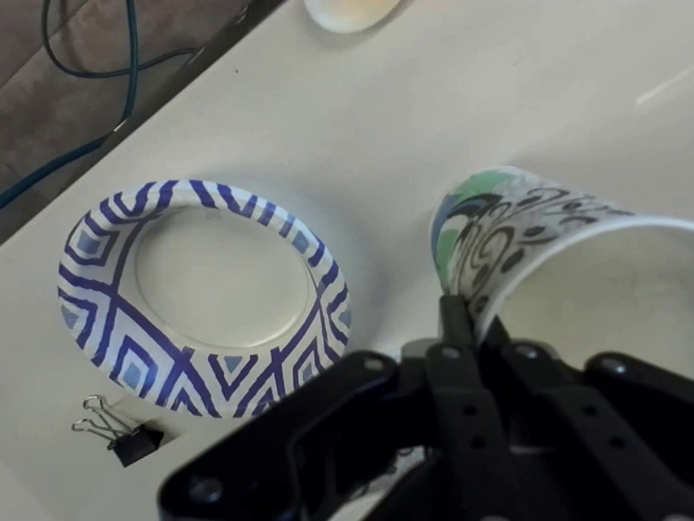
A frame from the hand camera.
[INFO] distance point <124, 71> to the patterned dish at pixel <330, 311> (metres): 1.01
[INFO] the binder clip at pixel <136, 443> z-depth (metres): 0.37
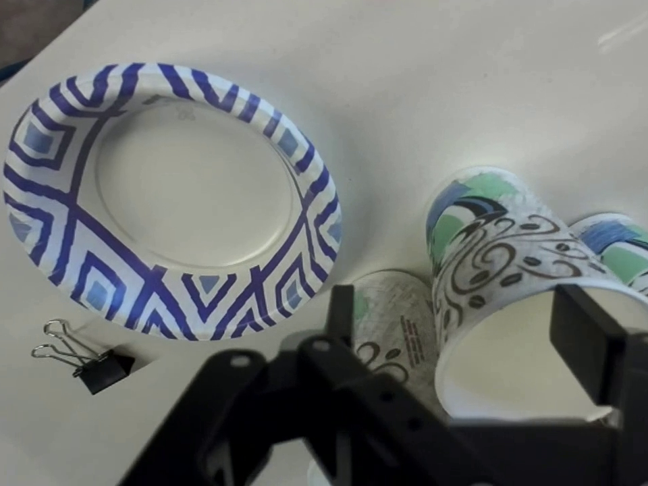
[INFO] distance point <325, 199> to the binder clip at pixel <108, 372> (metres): 0.20
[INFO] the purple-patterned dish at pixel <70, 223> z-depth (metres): 0.26
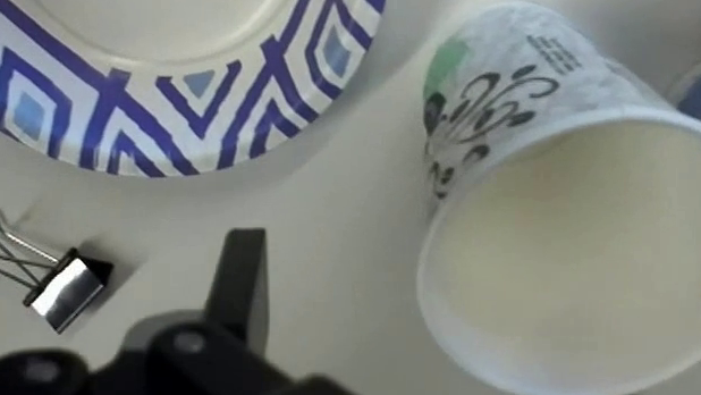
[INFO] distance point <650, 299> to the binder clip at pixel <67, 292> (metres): 0.22
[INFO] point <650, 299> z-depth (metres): 0.23
